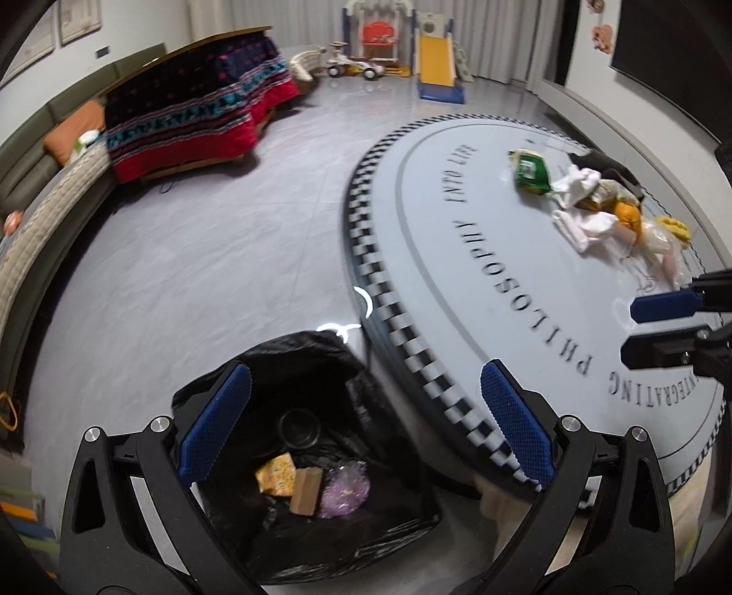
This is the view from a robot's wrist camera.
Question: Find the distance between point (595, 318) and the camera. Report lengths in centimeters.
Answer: Maybe 22.3 cm.

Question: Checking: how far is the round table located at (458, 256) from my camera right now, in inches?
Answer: I'd say 10.5 in.

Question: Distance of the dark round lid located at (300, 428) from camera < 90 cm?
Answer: yes

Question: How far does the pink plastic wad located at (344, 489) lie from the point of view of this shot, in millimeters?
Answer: It's 428 mm away.

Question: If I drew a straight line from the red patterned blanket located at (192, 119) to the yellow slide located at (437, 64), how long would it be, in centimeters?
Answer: That's roughly 217.8 cm.

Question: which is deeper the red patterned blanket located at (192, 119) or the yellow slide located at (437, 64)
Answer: Farther: the yellow slide

